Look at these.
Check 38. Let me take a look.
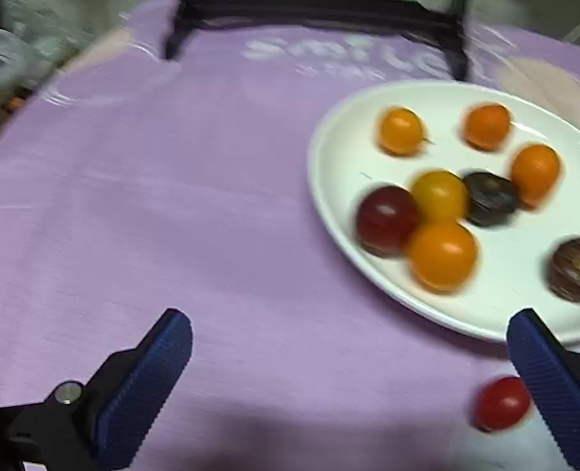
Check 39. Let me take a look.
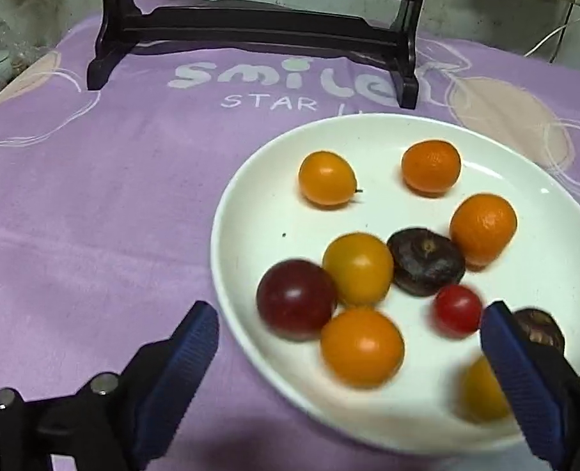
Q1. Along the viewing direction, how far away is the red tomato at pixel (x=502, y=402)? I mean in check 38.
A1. 152 mm

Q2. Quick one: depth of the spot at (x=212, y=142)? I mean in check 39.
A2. 302 mm

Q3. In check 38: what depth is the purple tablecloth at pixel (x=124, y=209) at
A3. 249 mm

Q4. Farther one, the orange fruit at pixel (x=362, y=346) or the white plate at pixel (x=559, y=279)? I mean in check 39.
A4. the white plate

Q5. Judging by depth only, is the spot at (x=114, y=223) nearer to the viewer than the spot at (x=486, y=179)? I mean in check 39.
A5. yes

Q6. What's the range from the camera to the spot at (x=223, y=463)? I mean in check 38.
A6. 158 mm

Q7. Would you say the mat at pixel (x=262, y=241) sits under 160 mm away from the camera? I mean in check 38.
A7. no

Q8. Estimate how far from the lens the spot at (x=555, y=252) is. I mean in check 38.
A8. 200 mm

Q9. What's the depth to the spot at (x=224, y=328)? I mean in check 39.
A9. 204 mm

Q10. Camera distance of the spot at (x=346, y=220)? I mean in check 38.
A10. 232 mm

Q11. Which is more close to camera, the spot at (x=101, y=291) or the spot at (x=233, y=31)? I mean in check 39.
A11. the spot at (x=101, y=291)

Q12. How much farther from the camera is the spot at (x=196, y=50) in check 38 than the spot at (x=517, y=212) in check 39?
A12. 149 mm

